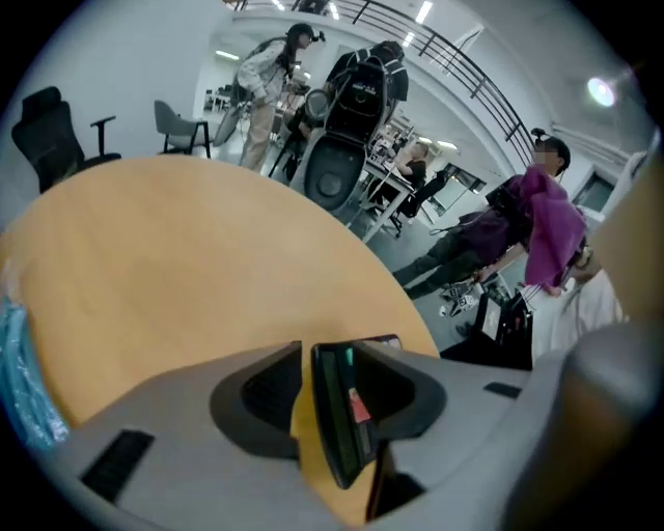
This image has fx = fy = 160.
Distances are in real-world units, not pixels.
- Calculate the distance from point (363, 222) to point (253, 183).
- 73.2 in
- Is point (253, 183) at a shallower depth than point (363, 222)? True or false?
- true
- Please give distance of point (287, 296) from point (190, 228).
- 6.5 in
- From this vantage point, how far off is point (288, 267)?
- 8.2 in
